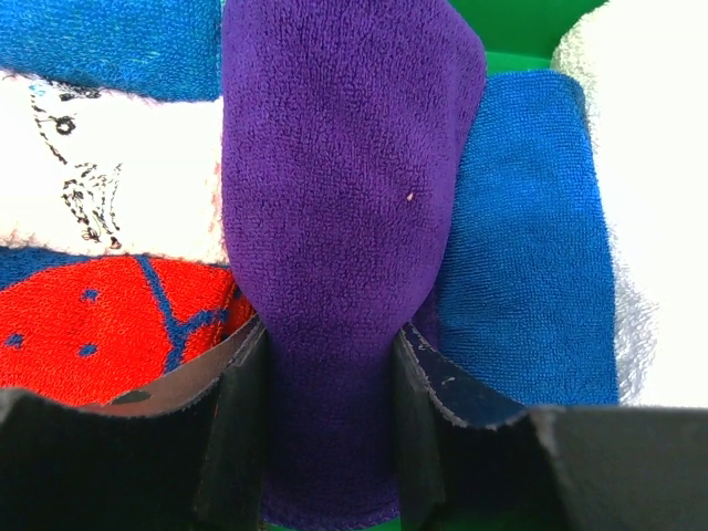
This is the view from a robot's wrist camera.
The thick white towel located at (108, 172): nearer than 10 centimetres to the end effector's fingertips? Yes.
